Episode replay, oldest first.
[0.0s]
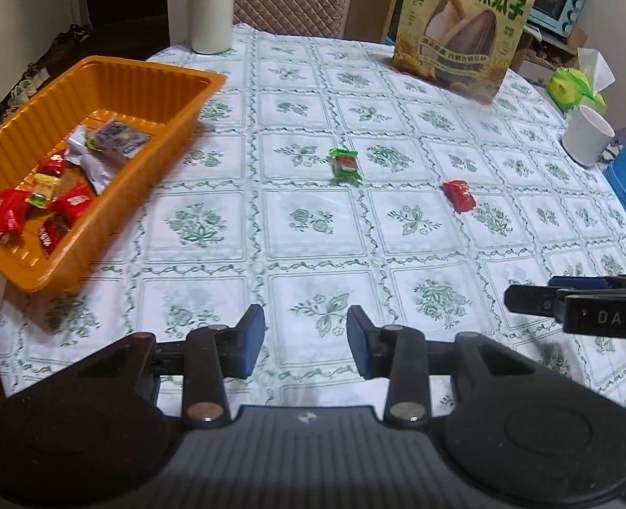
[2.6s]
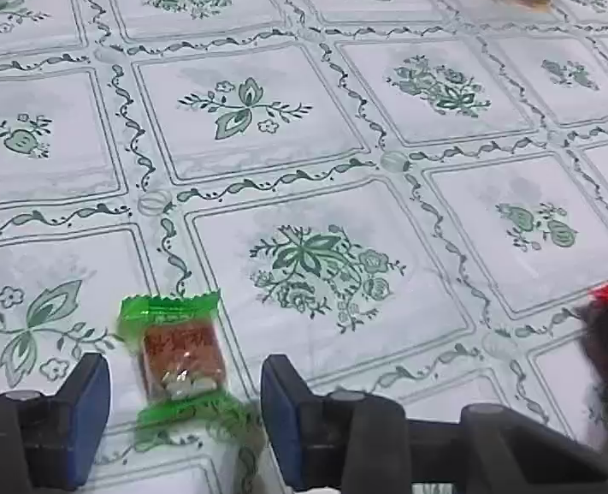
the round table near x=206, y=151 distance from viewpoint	24.0 centimetres
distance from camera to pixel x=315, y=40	29.9 centimetres
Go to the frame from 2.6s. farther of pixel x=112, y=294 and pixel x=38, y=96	pixel x=38, y=96
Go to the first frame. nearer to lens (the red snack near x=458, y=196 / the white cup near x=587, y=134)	the red snack
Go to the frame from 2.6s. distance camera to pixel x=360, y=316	21.1 centimetres
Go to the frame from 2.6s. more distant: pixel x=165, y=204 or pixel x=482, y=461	pixel x=165, y=204
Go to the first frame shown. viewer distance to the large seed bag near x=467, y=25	38.8 centimetres
